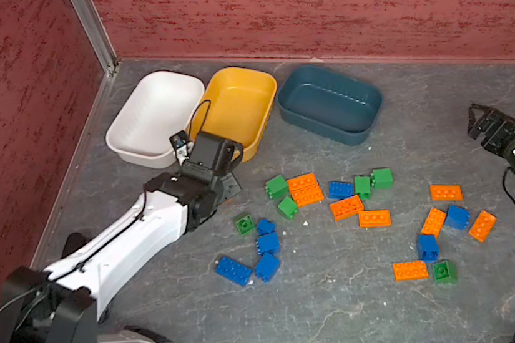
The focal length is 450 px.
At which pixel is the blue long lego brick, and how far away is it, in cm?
(229, 269), 86.6 cm
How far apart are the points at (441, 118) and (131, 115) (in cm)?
76.1
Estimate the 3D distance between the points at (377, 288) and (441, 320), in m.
0.125
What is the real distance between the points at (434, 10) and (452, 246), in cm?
56.7
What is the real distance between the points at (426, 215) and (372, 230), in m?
0.118
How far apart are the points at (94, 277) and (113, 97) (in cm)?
78.7
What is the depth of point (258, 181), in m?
0.989
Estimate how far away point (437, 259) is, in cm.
89.2
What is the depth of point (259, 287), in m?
0.864
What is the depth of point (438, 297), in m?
0.852
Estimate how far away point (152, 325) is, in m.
0.820
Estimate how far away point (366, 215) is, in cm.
94.1
